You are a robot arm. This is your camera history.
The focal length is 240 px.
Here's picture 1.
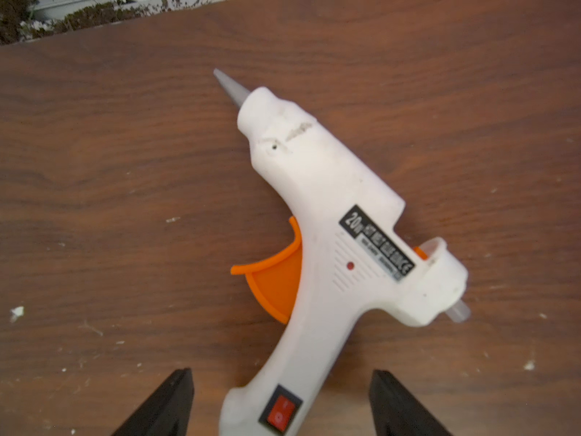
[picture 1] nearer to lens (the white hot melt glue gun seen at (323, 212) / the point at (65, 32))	The white hot melt glue gun seen at (323, 212).
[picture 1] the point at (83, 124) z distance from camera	12.4 centimeters.
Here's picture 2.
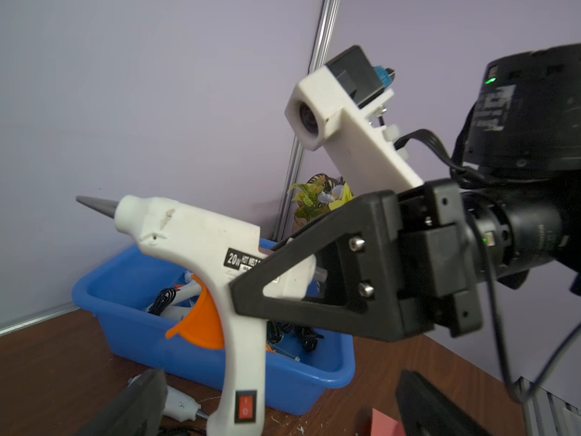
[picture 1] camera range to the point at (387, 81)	11.8 centimeters.
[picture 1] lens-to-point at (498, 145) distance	11.1 centimeters.
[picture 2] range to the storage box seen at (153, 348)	32.6 centimeters.
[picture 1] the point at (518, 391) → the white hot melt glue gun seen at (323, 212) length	10.4 centimeters.
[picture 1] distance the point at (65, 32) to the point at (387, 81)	17.1 centimeters.
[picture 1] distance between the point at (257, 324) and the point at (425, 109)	11.6 centimeters.
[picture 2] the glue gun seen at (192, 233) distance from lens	11.9 centimeters.
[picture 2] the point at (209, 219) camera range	12.1 centimeters.
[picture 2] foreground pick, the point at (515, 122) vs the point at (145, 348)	The point at (515, 122).
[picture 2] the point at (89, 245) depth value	41.7 centimeters.
